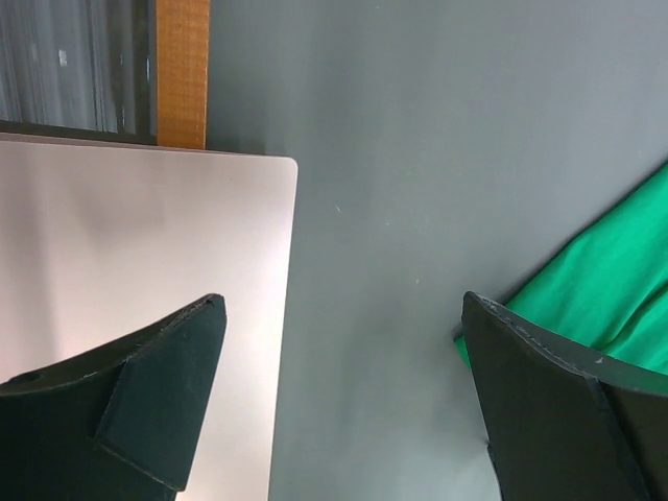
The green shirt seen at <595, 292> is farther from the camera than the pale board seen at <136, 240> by 12.0 cm.
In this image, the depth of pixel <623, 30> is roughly 23.2 cm.
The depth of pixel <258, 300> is 20.8 cm.
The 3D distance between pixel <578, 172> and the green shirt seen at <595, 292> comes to 9.5 cm.
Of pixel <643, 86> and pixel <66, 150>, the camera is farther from pixel <643, 86>.
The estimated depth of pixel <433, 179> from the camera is 23.6 cm.
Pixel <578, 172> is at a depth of 26.0 cm.
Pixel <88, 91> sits 17.5 cm from the camera.
